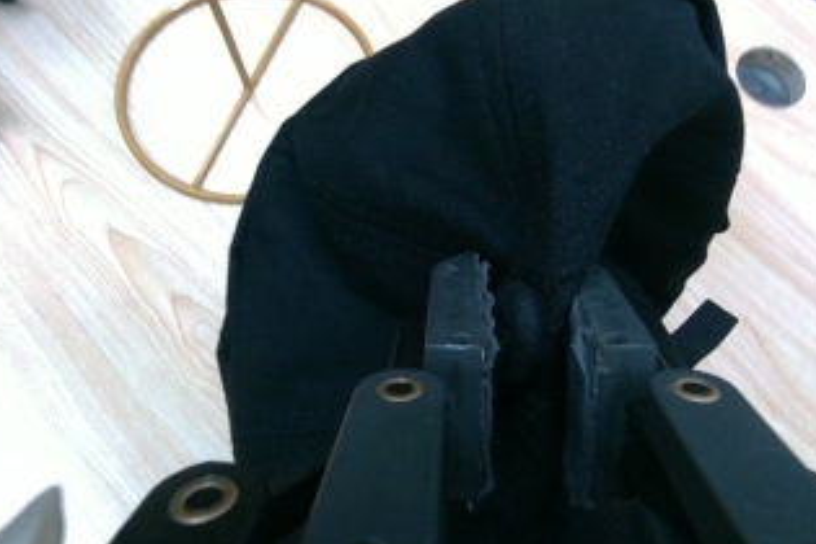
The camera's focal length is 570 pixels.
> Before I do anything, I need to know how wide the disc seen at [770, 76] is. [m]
0.049 m
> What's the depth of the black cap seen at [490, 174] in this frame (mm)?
99 mm
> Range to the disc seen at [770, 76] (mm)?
390 mm
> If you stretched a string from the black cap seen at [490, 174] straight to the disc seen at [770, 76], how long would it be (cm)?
37.4 cm
